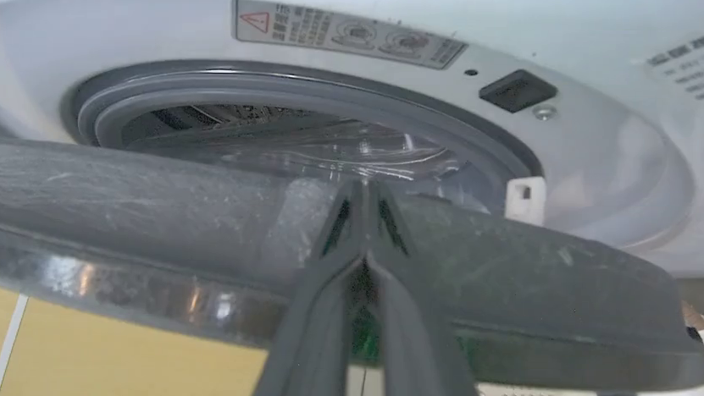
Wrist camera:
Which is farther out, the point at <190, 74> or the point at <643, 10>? the point at <190, 74>
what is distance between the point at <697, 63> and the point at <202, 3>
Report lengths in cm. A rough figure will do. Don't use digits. fifteen centimetres
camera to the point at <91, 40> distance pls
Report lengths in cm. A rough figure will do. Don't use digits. sixteen centimetres
